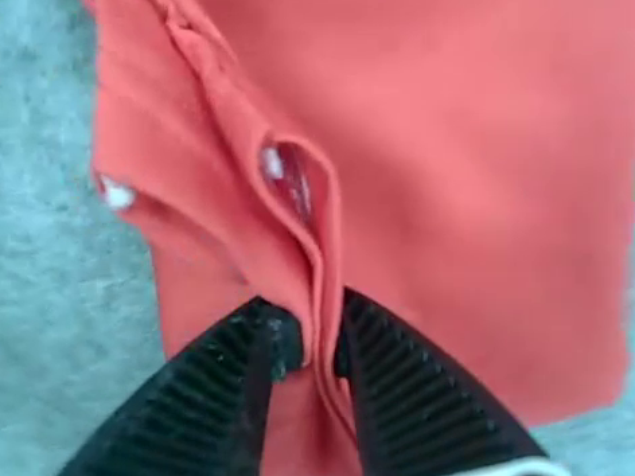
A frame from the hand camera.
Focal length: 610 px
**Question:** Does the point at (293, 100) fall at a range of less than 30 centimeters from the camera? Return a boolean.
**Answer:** True

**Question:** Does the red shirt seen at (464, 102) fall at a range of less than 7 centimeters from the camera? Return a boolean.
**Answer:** False

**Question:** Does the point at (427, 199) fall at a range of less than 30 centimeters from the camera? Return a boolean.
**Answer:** True

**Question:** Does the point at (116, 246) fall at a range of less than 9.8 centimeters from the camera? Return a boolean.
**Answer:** False

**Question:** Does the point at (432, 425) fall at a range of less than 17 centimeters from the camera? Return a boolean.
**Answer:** True

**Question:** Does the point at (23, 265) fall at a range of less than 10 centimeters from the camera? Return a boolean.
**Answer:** False

